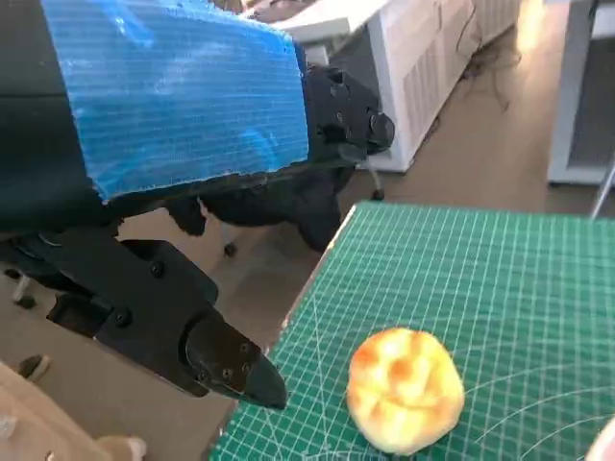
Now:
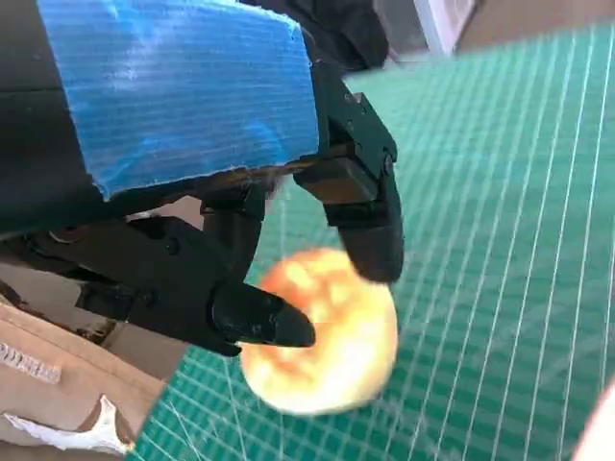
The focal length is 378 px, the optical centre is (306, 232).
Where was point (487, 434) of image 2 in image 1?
out of view
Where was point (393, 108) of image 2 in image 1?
[403, 237]
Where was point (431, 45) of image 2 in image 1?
[394, 155]
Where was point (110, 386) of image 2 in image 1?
[59, 446]
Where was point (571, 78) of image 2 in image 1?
[529, 247]
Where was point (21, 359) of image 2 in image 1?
out of view
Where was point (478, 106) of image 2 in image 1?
[468, 252]
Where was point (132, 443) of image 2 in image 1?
out of view
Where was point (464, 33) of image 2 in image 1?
[420, 149]
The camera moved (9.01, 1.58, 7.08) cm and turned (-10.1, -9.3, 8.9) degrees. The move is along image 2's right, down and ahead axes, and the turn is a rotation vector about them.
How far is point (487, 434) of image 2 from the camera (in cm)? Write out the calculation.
Same point in image 1: out of view, so can't triangulate
Depth: about 14.3 cm
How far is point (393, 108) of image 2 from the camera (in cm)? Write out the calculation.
Same point in image 1: (403, 237)
Lens distortion: small
Corrected for the turn = (403, 237) rotated by (10.1, 9.3, -8.9) degrees = (468, 147)
Shift in x = 468 - 393 = 75 px
Pixels from centre = 468 - 306 = 162 px
Depth = (focal length * move right - pixels from centre * move ahead) / shift = (378 * 9.01 - 162 * 7.08) / 75 = (3405.78 - 1146.96) / 75 = 2258.82 / 75 = 30.1 cm
